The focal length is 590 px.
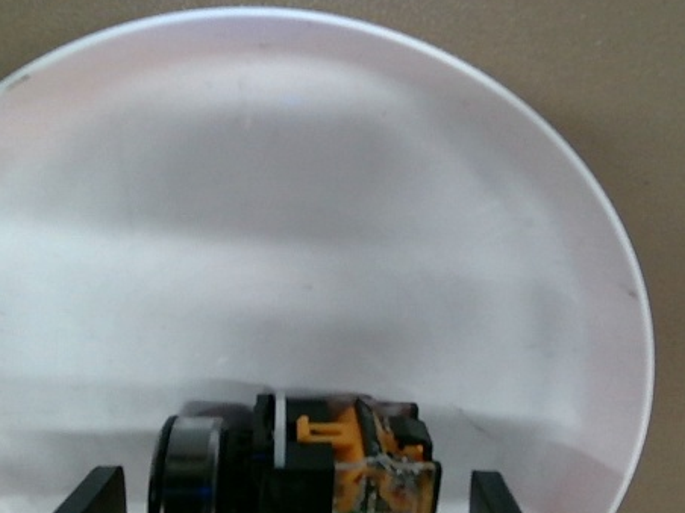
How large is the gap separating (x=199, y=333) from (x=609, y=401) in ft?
0.345

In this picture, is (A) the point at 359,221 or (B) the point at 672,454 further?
(B) the point at 672,454

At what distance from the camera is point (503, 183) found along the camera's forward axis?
0.138 meters

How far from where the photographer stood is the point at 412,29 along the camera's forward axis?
0.432ft

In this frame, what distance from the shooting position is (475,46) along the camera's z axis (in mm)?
133

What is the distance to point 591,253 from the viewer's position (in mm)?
136

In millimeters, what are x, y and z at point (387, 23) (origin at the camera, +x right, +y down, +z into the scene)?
(10, -52, 131)

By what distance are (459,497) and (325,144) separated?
106 mm

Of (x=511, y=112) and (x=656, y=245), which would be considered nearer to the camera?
(x=511, y=112)

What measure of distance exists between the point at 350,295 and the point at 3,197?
0.084 metres

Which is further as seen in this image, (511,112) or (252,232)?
(252,232)

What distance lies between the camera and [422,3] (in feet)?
0.425

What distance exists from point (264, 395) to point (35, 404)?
60 mm

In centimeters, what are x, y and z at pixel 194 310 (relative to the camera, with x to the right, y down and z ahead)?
(-3.7, 1.4, 14.7)

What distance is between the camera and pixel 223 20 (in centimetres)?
11.2

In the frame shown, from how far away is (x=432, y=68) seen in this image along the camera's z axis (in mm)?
119

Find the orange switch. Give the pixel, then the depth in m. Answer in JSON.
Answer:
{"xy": [308, 497], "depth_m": 0.133}

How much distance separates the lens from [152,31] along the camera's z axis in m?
0.111
